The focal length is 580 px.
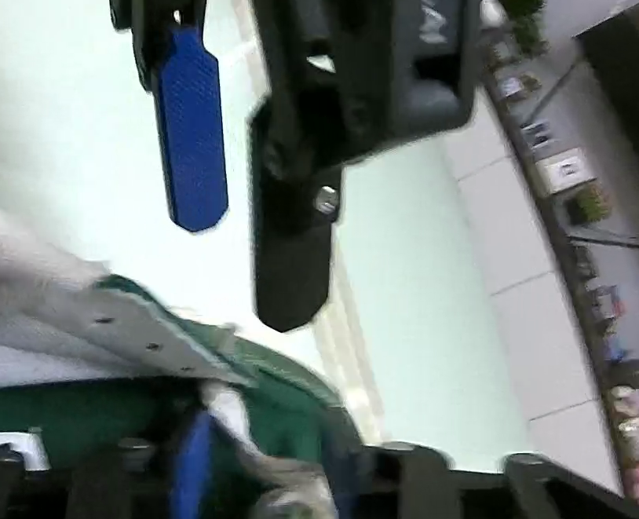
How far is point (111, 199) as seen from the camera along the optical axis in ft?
1.02

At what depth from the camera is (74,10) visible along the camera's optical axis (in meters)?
0.34

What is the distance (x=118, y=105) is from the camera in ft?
1.12

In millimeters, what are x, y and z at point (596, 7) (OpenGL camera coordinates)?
(1141, 1022, -2073)

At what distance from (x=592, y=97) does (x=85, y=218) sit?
223.3cm

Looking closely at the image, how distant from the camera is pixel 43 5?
0.32 metres

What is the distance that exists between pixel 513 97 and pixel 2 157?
228.5 cm

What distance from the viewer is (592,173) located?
6.769ft

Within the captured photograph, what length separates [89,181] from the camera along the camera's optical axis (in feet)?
0.99

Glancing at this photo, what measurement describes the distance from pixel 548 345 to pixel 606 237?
1.743 feet

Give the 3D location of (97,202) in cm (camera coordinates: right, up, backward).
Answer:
(-11.8, 3.1, -30.3)

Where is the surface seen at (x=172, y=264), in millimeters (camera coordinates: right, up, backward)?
(-83, -2, -331)

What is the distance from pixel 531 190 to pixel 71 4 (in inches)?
70.00

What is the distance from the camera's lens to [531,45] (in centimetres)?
220.1

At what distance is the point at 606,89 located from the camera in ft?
6.46

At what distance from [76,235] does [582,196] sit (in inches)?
83.08

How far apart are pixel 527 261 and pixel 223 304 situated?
1.69 meters

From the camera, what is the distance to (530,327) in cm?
185.3
